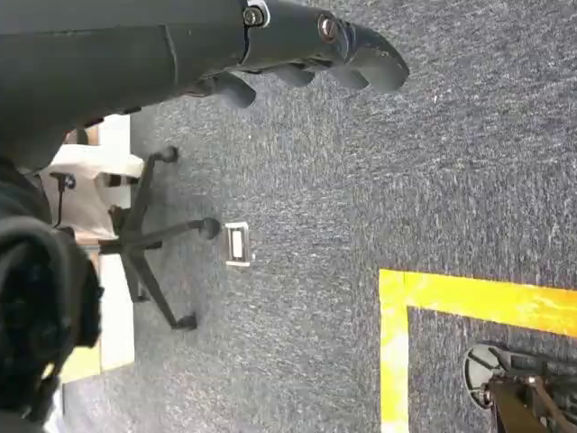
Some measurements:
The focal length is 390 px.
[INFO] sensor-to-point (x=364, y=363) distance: 46.2 centimetres
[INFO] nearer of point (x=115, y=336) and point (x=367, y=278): Point (x=367, y=278)
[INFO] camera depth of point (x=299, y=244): 54.2 centimetres
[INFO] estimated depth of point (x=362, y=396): 46.0 centimetres
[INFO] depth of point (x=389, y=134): 45.2 centimetres
